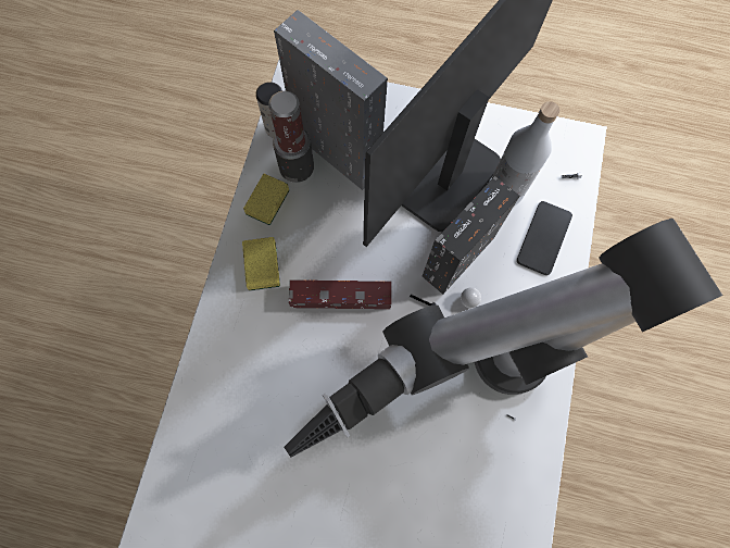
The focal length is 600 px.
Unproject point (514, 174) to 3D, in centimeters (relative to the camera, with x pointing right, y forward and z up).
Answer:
(27.7, 111.5, 18.5)

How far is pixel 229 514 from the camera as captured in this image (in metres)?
1.060

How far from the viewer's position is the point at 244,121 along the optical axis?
2196mm

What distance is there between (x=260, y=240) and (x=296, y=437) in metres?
0.425

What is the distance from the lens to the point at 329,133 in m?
1.141

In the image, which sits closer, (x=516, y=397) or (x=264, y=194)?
(x=516, y=397)

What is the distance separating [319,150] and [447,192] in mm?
280

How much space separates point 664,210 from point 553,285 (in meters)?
1.499

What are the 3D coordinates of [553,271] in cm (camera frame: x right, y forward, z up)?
(37.7, 120.3, 0.6)

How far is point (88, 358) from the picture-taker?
6.328ft

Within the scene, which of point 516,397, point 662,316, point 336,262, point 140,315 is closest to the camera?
point 662,316

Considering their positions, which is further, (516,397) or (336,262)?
(336,262)

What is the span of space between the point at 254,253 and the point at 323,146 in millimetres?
261

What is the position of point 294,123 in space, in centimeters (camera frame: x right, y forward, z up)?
(-12.4, 105.7, 26.7)

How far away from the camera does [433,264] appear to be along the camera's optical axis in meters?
1.092

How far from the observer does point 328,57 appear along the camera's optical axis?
963 mm

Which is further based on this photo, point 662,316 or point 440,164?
point 440,164

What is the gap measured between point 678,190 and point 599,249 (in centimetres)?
37.8

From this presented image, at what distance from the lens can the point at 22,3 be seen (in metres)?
2.342

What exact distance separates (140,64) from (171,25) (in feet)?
0.673

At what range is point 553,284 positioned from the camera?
33.68 inches

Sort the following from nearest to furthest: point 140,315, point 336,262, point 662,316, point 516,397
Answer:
1. point 662,316
2. point 516,397
3. point 336,262
4. point 140,315

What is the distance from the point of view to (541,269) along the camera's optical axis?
1196 millimetres
